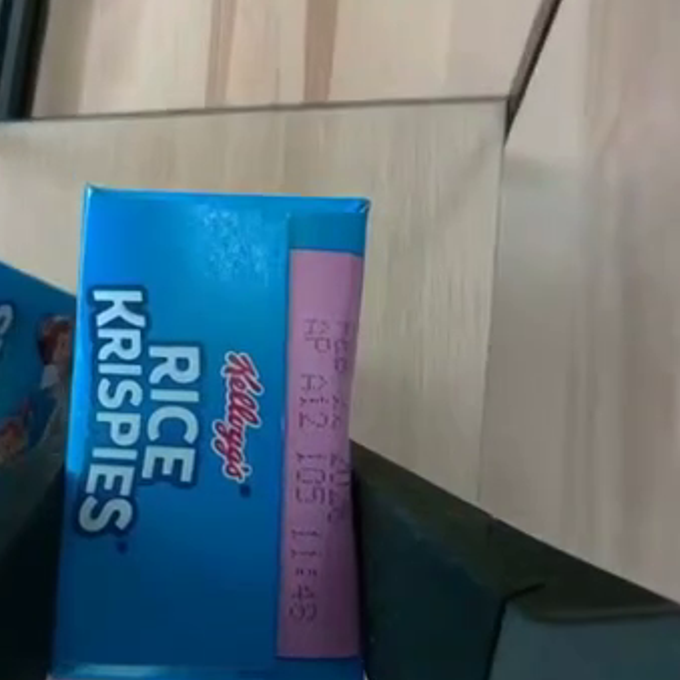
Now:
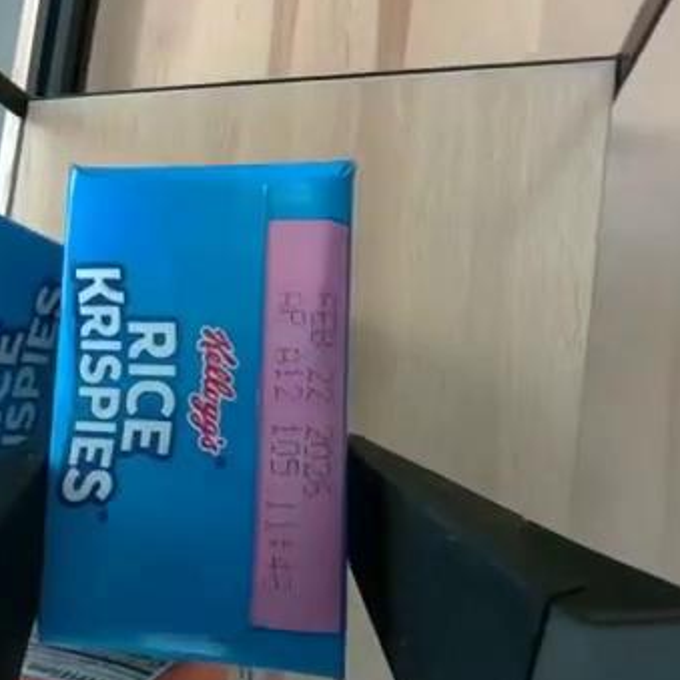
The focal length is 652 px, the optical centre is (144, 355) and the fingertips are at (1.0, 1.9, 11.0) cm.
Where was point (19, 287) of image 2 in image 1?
out of view
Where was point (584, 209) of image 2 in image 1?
[484, 236]
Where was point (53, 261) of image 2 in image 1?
out of view
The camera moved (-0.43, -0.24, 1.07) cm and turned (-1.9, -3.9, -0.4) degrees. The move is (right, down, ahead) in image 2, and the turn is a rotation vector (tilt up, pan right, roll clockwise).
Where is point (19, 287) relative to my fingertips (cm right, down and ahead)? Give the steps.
In image 1: out of view, so can't triangulate
Estimated depth ≈ 13.3 cm
Right of the camera = (x - centre x) * depth / focal length = (19 - 144) * 13.3 / 652 = -2.5 cm
Down from the camera = (y - centre y) * depth / focal length = (287 - 355) * 13.3 / 652 = -1.4 cm
Offset = (right, down, depth) - fingertips = (-2.5, -1.4, 13.3) - (1.0, 1.9, 11.0) = (-3.5, -3.3, 2.3) cm
Between the fingers? no
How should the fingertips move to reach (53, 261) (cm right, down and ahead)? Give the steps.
In image 1: out of view, so can't triangulate
Estimated depth ≈ 14.0 cm
Right of the camera = (x - centre x) * depth / focal length = (53 - 144) * 14.0 / 652 = -2.0 cm
Down from the camera = (y - centre y) * depth / focal length = (261 - 355) * 14.0 / 652 = -2.0 cm
Offset = (right, down, depth) - fingertips = (-2.0, -2.0, 14.0) - (1.0, 1.9, 11.0) = (-3.0, -3.9, 3.0) cm
Between the fingers? no
